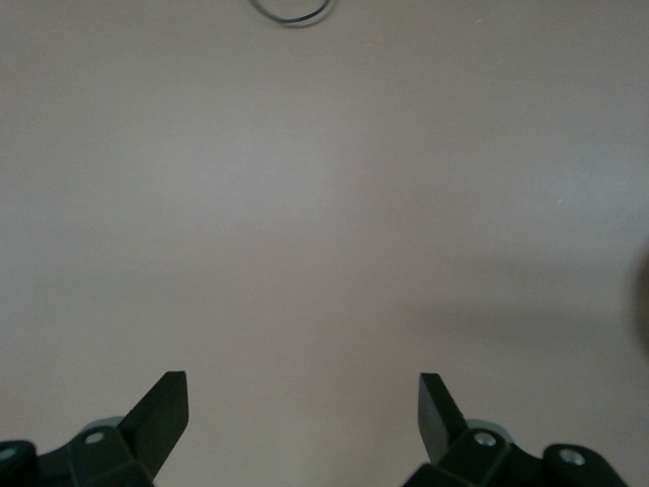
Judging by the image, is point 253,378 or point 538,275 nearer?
point 538,275

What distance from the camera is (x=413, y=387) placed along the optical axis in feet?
2.017

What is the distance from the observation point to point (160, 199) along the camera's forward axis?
642 millimetres

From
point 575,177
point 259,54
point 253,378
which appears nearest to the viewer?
point 575,177

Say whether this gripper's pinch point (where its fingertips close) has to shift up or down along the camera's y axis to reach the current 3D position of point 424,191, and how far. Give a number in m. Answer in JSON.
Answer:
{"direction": "up", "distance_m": 0.147}

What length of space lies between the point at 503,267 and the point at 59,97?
0.765 metres

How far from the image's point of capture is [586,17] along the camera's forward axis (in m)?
0.539

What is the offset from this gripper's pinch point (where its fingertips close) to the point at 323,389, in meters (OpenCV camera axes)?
(0.004, 0.166, 0.470)

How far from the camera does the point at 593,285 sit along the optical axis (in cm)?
56.8

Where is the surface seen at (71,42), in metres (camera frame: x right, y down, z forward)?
(-0.420, -0.337, 0.638)

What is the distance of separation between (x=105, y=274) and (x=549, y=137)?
733mm

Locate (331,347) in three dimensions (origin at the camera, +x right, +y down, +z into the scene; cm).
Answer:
(0.5, 15.9, 62.6)

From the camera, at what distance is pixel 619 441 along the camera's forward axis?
58.3 cm

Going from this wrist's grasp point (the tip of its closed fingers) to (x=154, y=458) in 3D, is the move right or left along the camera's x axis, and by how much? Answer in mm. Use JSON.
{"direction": "left", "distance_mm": 45}

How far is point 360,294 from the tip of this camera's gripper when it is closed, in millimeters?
452

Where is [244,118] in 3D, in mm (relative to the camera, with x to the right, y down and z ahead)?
(-129, -202, 612)

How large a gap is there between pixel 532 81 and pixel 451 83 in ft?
0.369

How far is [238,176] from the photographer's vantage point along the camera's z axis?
24.46 inches

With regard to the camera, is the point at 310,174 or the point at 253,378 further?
the point at 253,378

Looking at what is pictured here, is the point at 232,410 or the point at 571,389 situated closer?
the point at 571,389

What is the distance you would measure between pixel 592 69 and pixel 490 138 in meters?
0.163

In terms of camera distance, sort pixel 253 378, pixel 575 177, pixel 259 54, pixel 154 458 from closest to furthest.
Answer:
pixel 154 458 → pixel 575 177 → pixel 259 54 → pixel 253 378

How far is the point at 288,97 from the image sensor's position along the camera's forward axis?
60.1cm

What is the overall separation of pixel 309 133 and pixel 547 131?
34.4cm

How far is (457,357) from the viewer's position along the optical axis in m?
0.602

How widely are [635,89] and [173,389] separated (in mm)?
680

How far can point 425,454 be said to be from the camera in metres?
0.622
